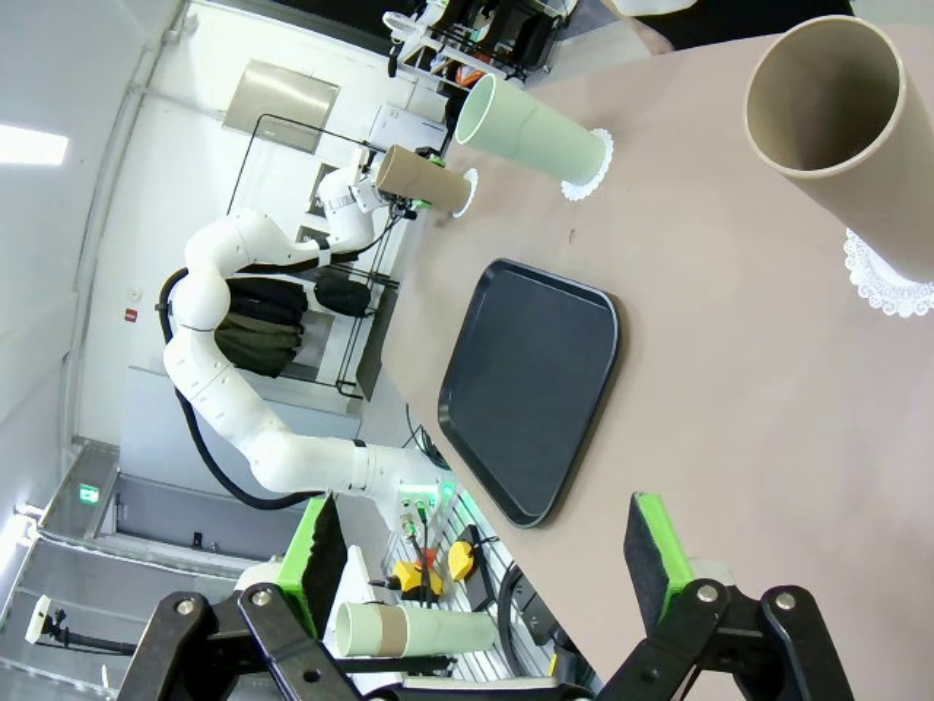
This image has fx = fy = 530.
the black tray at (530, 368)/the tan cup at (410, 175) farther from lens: tan cup
